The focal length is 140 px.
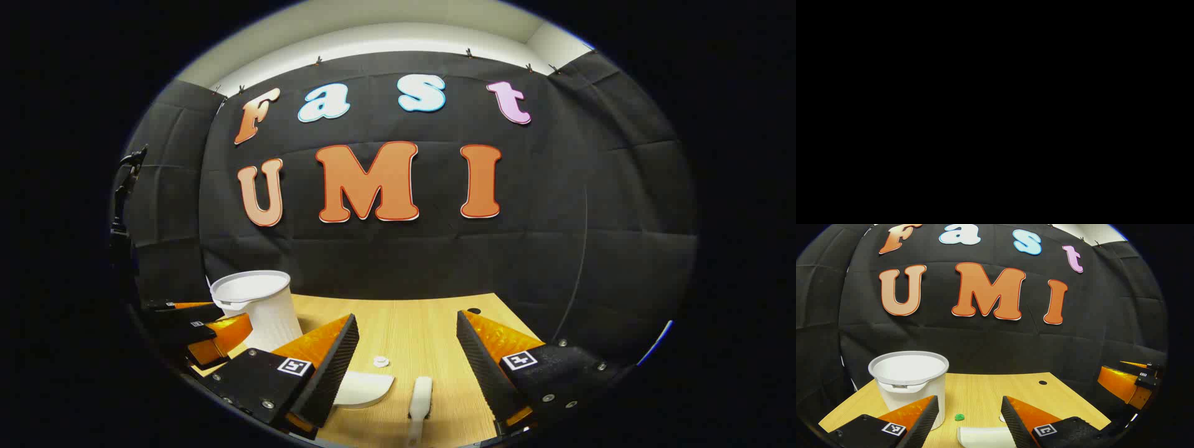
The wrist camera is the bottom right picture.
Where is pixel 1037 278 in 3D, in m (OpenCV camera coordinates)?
(0.262, -0.369, 0.671)

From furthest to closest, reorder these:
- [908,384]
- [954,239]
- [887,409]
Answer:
1. [954,239]
2. [887,409]
3. [908,384]

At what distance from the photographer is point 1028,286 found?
680 mm

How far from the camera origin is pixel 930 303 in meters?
0.601

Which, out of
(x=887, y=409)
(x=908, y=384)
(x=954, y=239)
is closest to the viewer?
(x=908, y=384)

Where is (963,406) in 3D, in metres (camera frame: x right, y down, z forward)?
(-0.119, 0.339, 0.475)

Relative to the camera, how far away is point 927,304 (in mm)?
598

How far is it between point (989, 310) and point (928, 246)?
1.783 feet

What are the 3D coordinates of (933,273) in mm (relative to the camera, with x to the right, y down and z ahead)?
(-296, -370, 555)

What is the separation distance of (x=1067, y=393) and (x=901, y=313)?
40.86 inches

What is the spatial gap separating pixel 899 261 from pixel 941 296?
362 millimetres

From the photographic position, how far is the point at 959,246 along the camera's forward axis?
0.536 meters

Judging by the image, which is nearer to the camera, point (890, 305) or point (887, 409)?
point (887, 409)

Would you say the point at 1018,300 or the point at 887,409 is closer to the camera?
the point at 887,409

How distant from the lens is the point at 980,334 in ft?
2.334

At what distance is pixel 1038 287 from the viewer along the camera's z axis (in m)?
0.693

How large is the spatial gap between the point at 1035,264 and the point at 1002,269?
0.209 metres

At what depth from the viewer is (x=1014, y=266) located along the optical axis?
62.7cm

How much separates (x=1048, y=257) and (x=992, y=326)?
61.3 cm

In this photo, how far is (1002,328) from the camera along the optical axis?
0.728 m

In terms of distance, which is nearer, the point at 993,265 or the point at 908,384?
the point at 908,384

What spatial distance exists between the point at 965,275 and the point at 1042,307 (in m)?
0.476

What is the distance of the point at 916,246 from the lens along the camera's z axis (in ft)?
1.559
